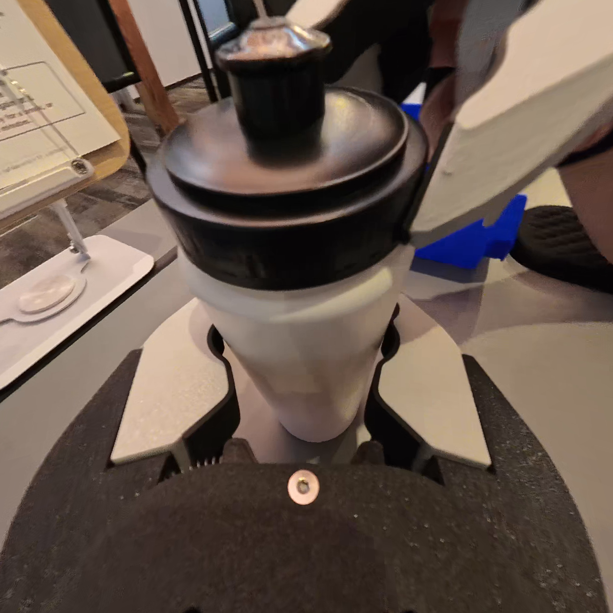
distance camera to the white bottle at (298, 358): 7.9 centimetres.
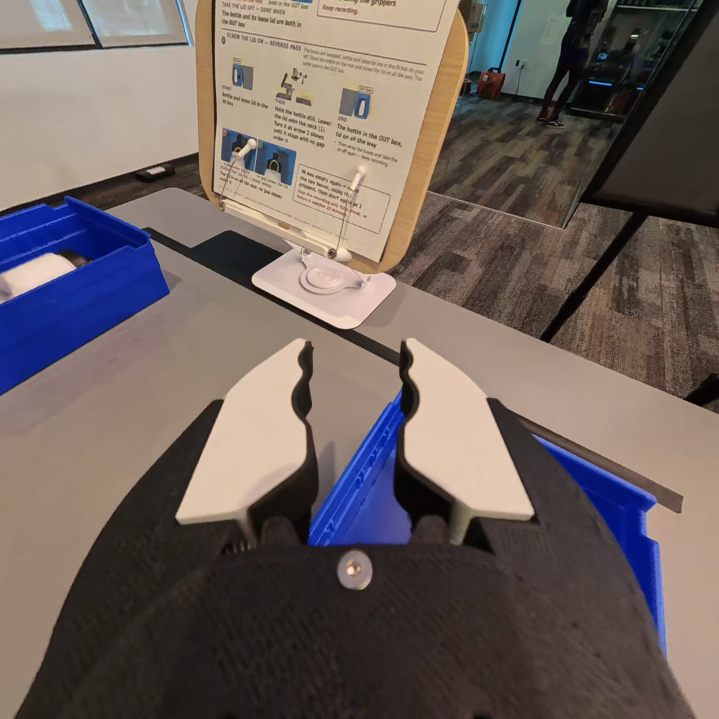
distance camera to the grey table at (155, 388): 39.0 centimetres.
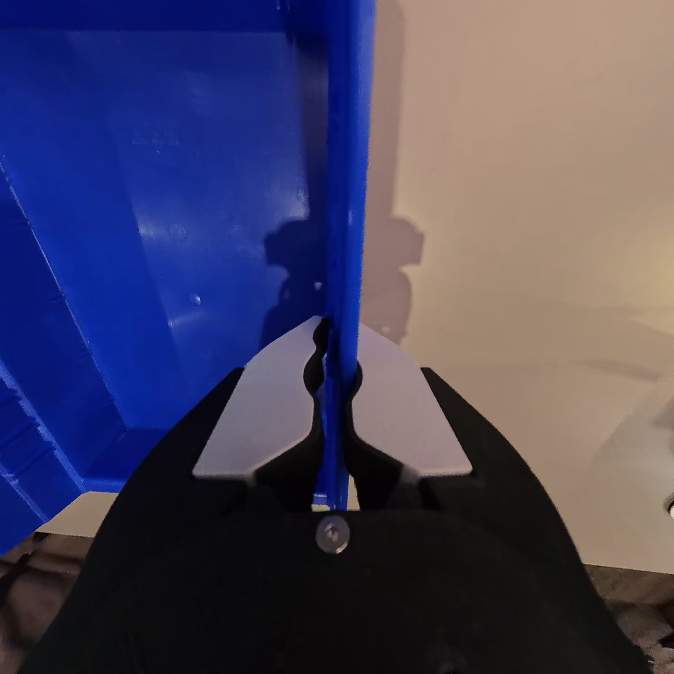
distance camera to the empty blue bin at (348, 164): 7.5 centimetres.
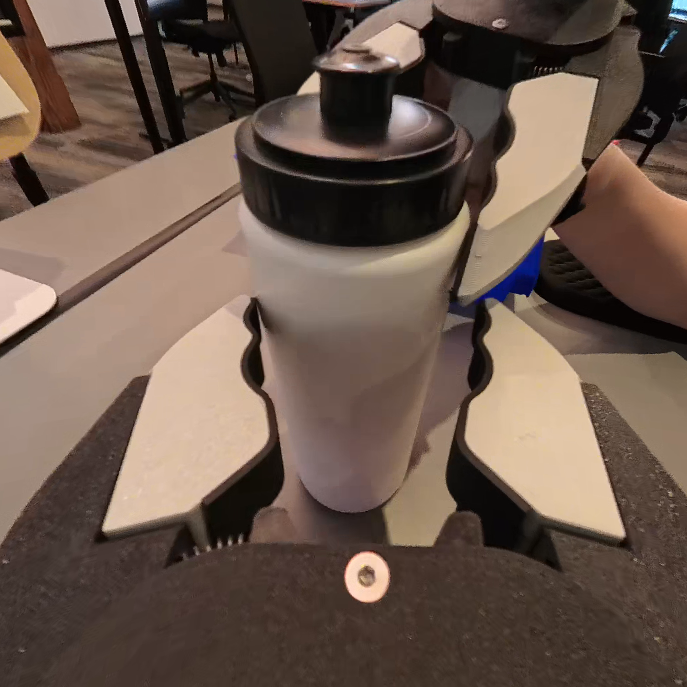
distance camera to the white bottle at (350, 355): 11.5 centimetres.
